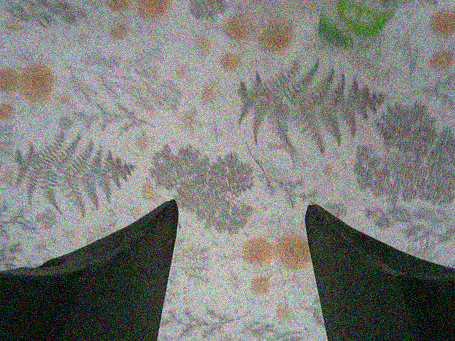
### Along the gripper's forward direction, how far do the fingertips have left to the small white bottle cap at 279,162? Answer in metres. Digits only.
0.137

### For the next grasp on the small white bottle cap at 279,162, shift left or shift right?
right

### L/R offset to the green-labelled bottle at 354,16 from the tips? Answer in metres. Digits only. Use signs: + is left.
-0.088

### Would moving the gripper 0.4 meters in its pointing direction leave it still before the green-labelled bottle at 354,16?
No

